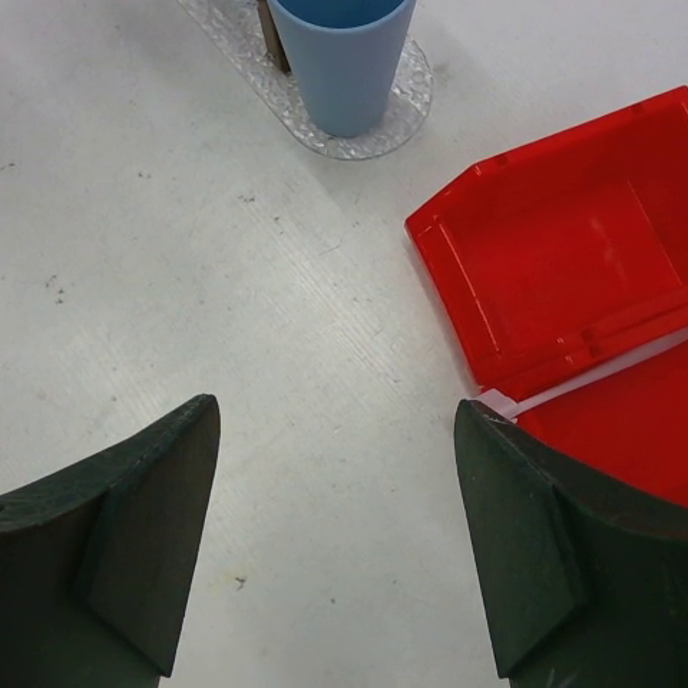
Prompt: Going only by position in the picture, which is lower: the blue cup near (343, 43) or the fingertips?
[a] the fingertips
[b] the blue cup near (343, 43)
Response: a

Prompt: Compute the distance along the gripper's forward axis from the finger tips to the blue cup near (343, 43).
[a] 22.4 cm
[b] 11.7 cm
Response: a

